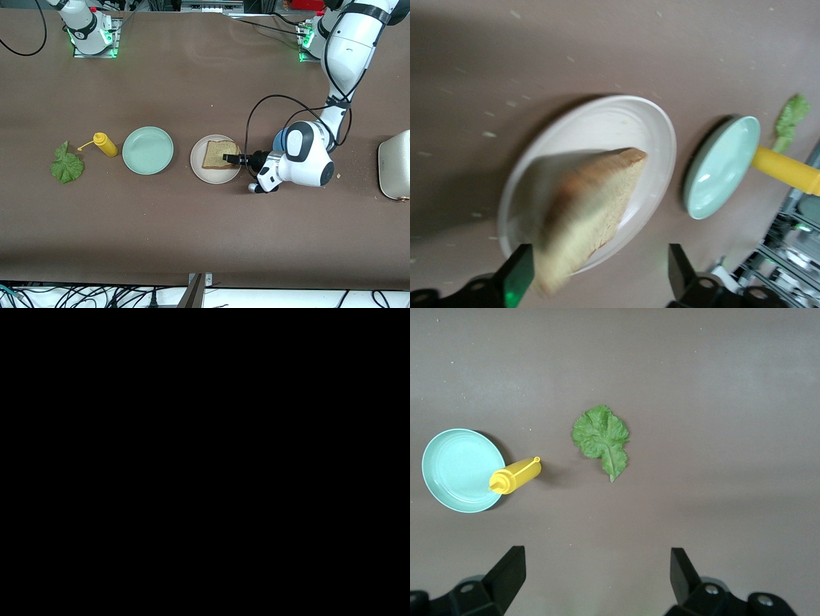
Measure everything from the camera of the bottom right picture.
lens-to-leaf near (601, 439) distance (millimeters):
549
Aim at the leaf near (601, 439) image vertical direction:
up
